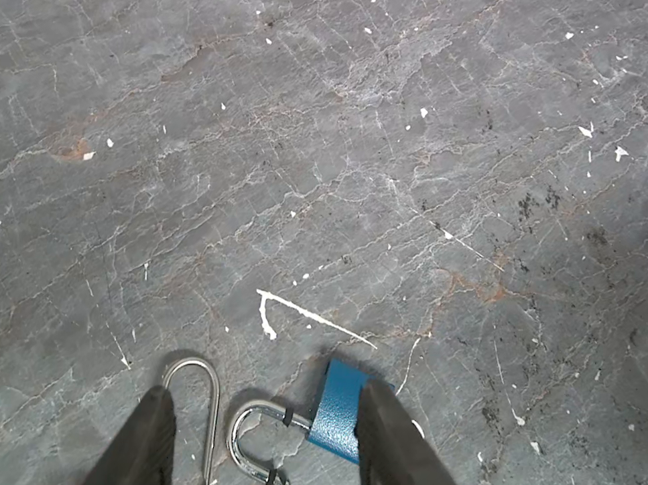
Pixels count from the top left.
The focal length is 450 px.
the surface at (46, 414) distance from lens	22.1 cm
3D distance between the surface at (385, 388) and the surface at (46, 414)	19.9 cm
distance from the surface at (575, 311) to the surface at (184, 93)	26.2 cm
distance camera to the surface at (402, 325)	26.6 cm
